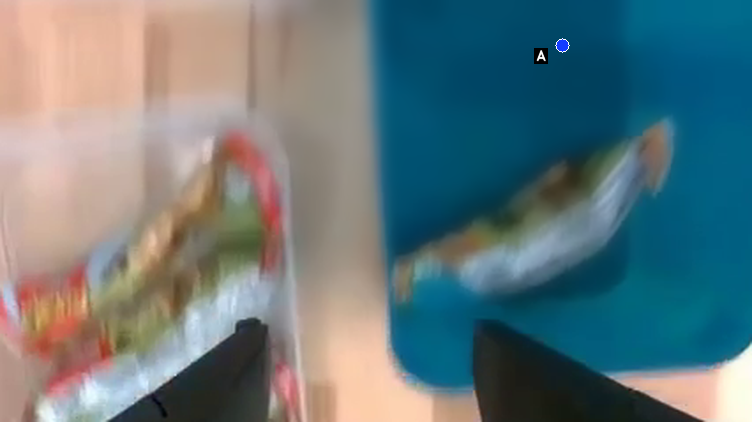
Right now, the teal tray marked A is 19 centimeters from the gripper tips.
